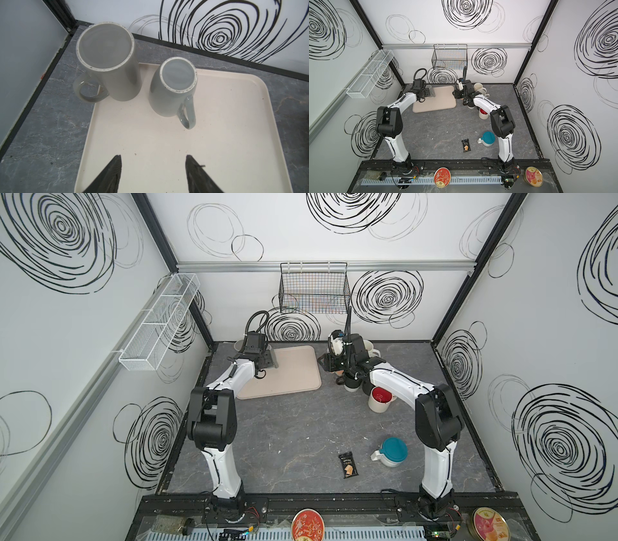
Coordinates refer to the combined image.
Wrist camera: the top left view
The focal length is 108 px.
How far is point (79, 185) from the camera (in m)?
0.186
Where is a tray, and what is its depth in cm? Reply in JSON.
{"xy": [217, 133], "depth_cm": 22.6}
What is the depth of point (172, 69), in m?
0.151
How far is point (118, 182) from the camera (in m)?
0.087
